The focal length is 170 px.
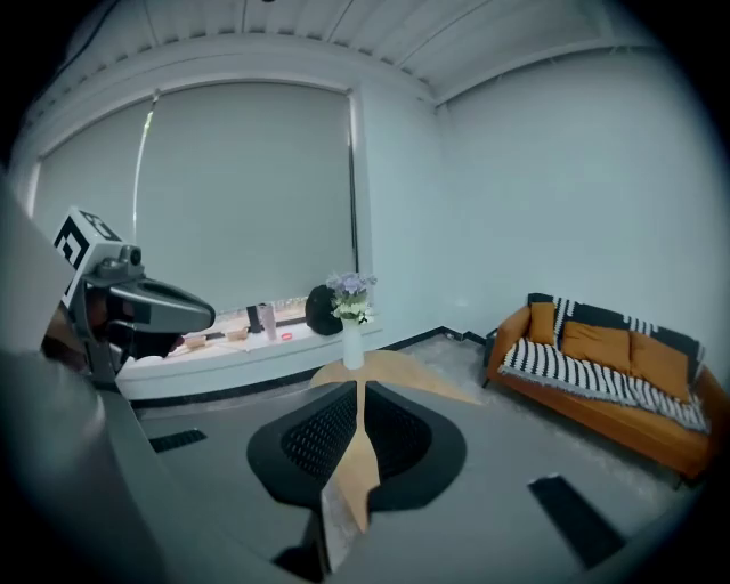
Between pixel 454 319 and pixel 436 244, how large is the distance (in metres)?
0.878

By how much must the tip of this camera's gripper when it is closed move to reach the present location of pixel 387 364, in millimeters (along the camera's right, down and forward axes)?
(130, 255, 647)

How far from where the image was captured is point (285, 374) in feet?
3.849

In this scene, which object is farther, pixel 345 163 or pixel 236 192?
pixel 345 163

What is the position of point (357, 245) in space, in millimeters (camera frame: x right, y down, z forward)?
(-25, -454, 1472)

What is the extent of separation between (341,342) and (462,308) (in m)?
1.369

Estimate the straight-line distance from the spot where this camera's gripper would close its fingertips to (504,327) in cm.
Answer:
117.5

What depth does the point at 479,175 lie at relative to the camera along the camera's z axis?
125.0 centimetres

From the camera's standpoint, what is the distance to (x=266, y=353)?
1066 mm

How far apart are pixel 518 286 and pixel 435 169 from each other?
1.378 meters

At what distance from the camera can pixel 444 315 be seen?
6.247 ft

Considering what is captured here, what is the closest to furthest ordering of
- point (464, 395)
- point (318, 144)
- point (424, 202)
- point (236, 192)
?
1. point (464, 395)
2. point (236, 192)
3. point (318, 144)
4. point (424, 202)

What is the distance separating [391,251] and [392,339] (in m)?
0.806

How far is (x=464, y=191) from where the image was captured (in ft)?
4.706

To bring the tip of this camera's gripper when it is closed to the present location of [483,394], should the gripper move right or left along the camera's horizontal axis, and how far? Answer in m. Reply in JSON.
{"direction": "right", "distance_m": 0.894}

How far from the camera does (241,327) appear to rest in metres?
1.202

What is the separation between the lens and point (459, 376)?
121.0 cm

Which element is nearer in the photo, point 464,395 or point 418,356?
point 464,395

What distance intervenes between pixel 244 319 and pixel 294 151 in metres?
1.401

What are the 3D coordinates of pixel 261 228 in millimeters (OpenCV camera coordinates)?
(-712, -497, 1093)

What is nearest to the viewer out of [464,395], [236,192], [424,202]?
[464,395]

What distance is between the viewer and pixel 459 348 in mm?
1609

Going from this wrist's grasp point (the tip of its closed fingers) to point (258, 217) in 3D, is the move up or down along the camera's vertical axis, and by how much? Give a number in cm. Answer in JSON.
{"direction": "up", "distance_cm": 62.8}

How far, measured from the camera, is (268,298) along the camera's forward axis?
48.29 inches

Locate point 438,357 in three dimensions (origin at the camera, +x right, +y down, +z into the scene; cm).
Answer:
(74.2, 57.2, 150.1)

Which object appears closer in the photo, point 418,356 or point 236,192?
point 236,192

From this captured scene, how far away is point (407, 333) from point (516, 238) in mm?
1332
